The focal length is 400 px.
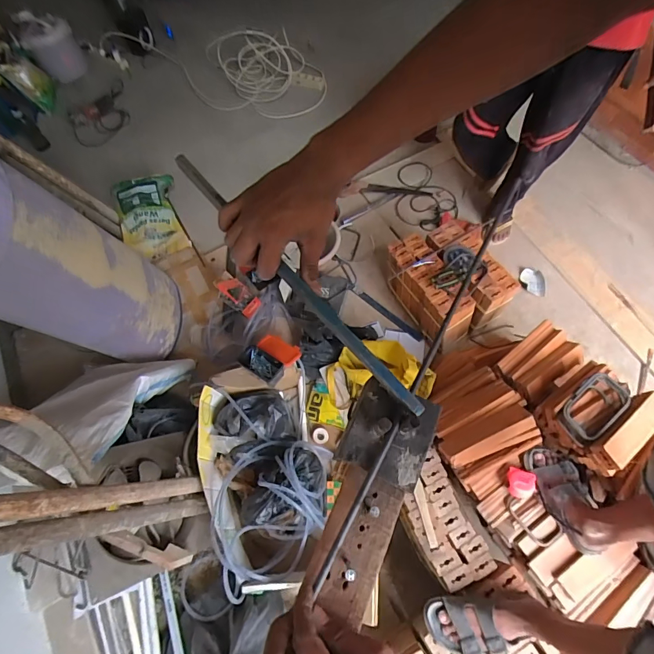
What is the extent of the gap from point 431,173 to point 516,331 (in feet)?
2.540

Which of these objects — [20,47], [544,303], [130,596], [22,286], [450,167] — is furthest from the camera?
[20,47]

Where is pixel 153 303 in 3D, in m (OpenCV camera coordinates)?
(-0.564, -0.076, 1.296)

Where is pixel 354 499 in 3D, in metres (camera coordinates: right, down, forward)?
(0.026, 0.161, 0.371)

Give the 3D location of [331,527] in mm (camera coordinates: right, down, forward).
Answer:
(4, 186, 369)

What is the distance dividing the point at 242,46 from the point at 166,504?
2.140 m

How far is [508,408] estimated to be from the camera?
3.456ft

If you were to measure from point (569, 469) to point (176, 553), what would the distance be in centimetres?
104.8

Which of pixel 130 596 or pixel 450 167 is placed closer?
pixel 130 596

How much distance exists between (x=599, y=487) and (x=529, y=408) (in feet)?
0.839

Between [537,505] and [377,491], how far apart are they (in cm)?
88.0

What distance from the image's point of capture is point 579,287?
152.5 centimetres

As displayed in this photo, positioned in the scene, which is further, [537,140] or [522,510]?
[537,140]

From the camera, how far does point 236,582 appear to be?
0.974m

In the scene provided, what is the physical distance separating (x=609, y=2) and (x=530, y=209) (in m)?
1.505

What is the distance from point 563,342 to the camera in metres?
1.162

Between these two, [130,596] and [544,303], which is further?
[544,303]

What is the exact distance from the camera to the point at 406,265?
134.9 centimetres

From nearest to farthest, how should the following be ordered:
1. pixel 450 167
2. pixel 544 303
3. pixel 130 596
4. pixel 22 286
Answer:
pixel 22 286 → pixel 130 596 → pixel 544 303 → pixel 450 167

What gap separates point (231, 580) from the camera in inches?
38.21

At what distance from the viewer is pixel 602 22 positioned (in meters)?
0.273

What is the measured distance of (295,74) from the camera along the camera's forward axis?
6.836 ft

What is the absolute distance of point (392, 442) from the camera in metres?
0.393
